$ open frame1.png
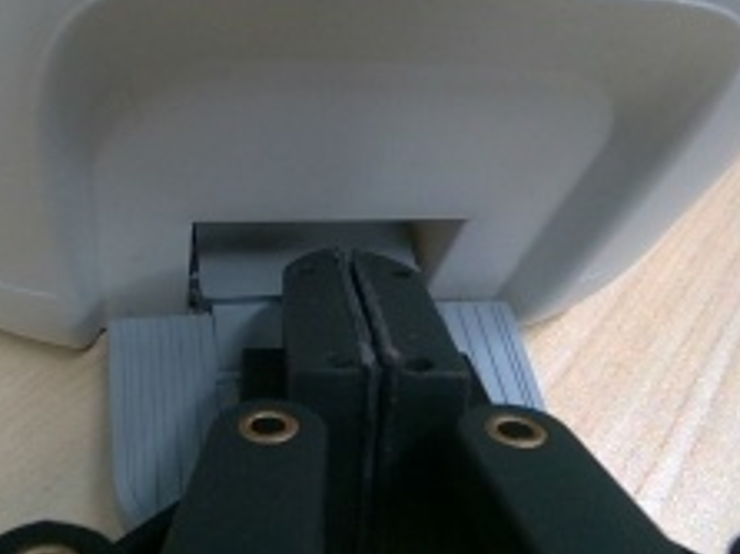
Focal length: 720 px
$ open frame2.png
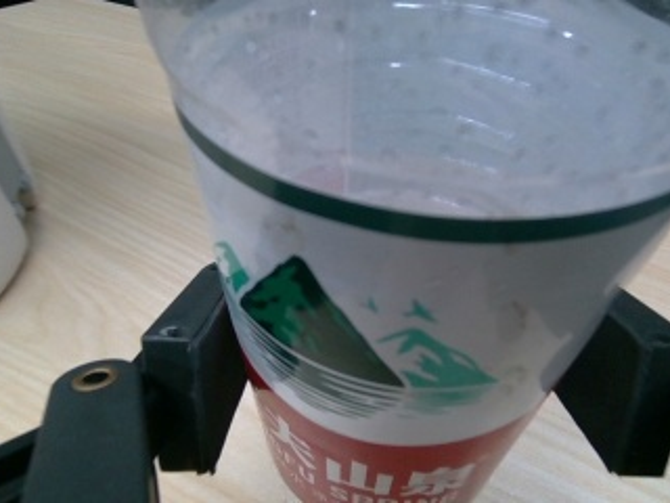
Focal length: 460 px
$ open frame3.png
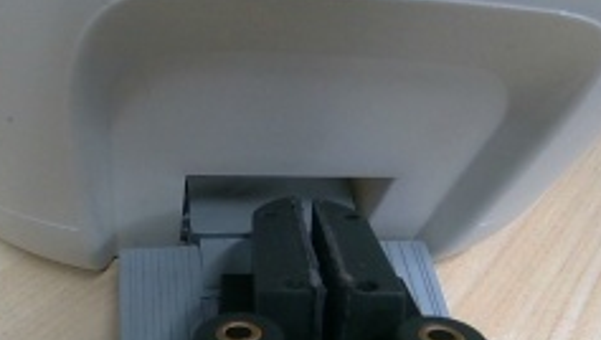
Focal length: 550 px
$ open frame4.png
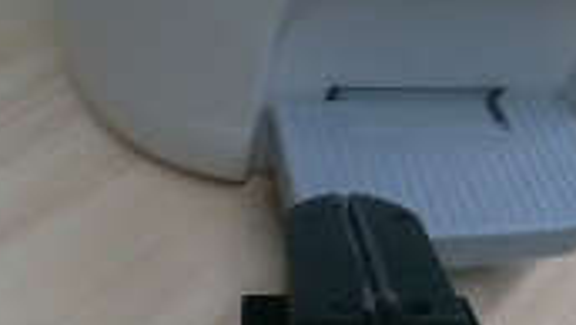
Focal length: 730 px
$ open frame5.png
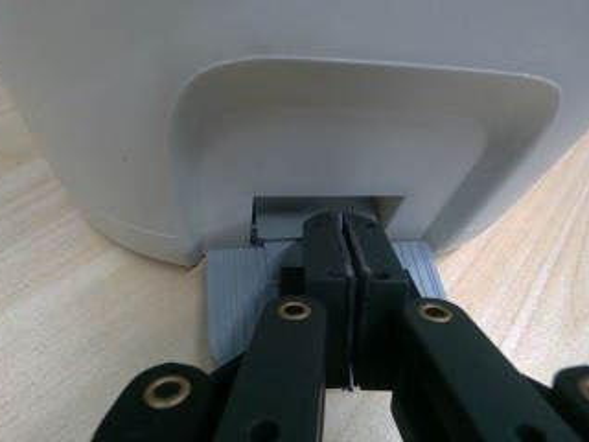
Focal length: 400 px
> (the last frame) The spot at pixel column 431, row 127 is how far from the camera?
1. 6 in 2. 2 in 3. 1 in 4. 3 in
4
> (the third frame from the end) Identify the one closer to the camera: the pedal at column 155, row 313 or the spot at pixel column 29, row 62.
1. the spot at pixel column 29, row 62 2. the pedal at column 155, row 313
1
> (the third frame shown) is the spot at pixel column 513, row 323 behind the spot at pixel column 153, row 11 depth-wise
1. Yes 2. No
1
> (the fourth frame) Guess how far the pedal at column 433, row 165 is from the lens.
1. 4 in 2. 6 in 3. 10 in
2
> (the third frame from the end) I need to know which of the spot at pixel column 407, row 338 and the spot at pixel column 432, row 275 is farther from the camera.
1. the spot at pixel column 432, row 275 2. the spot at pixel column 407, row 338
1
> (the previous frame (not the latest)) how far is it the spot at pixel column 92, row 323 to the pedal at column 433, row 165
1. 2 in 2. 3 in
2
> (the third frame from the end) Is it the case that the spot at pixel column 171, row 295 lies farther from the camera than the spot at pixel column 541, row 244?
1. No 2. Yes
1
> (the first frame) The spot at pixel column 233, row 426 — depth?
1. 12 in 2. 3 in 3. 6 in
2
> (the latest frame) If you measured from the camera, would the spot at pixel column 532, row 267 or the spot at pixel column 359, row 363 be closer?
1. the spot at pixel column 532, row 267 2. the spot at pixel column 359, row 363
2
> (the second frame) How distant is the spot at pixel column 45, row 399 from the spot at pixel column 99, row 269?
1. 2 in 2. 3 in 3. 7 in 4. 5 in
2
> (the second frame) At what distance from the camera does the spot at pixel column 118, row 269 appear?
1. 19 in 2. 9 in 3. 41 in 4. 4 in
2
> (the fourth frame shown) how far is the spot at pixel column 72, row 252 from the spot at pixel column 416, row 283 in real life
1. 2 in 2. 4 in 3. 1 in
2
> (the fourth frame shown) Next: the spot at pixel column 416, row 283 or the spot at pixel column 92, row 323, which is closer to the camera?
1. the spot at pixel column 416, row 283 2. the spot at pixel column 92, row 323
1
